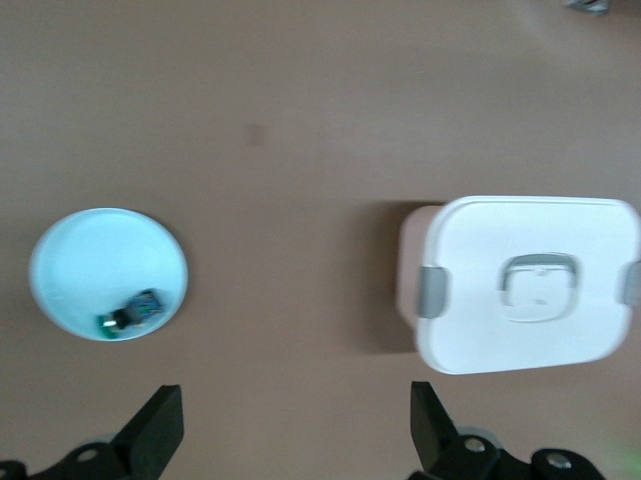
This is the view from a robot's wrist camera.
* **sensor-to-point at (x=316, y=391) distance (centimeters):** 63.6
* **sensor-to-point at (x=217, y=298) distance (centimeters):** 57.2
* **sensor-to-point at (x=269, y=310) distance (centimeters):** 59.3
* **sensor-to-point at (x=180, y=367) distance (centimeters):** 57.8
* **sensor-to-point at (x=78, y=332) distance (centimeters):** 51.9
